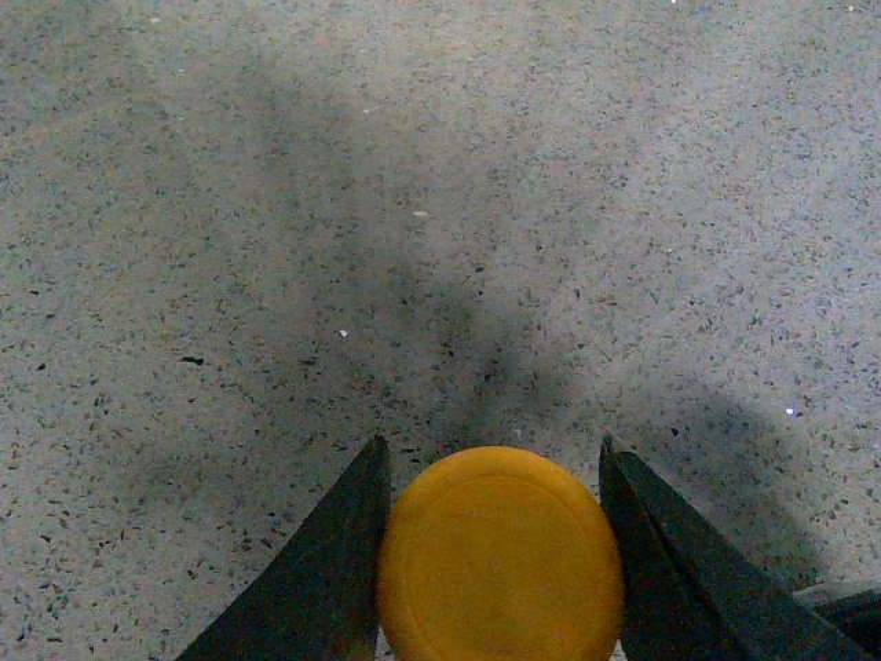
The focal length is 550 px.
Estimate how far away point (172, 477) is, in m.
0.156
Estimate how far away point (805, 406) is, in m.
0.180
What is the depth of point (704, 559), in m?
0.069
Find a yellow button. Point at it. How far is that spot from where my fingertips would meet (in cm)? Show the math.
Where the fingertips would meet: pixel (488, 454), depth ≈ 10.2 cm
Yellow button: pixel (500, 563), depth ≈ 8.1 cm
Forward = object depth − fingertip depth = 8.1 − 10.2 = -2.1 cm
Right of the fingertips ≈ 0.0 cm
Down from the fingertips ≈ 1.2 cm
Total distance = √(forward² + right² + down²) = √((-2.1)² + 0.0² + 1.2²) = 2.4 cm
